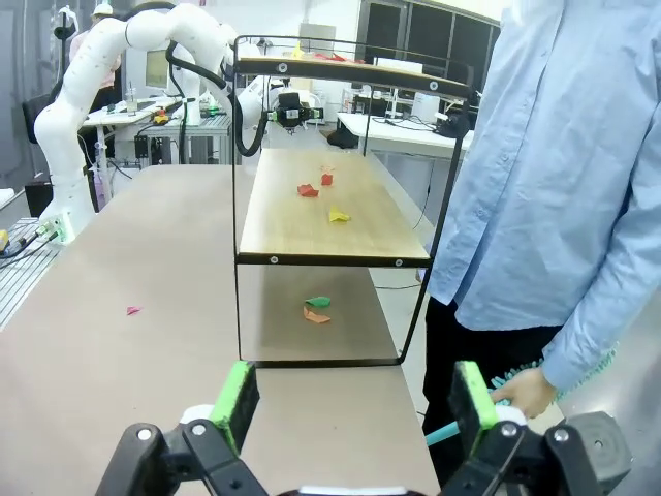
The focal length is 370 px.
| the shelf at (320, 223) distance from viewpoint | 1.4 ft |
| pixel (103, 446) depth value | 1.0 ft |
| sensor-to-pixel (398, 292) distance | 6.6 ft |
| camera-to-pixel (168, 159) distance | 9.1 ft |
| pixel (191, 142) depth | 8.6 ft |
| estimated depth of pixel (213, 39) | 2.7 ft |
| measured depth of pixel (401, 178) | 10.1 ft |
| the shelf at (320, 223) distance from pixel (103, 446) | 1.2 ft |
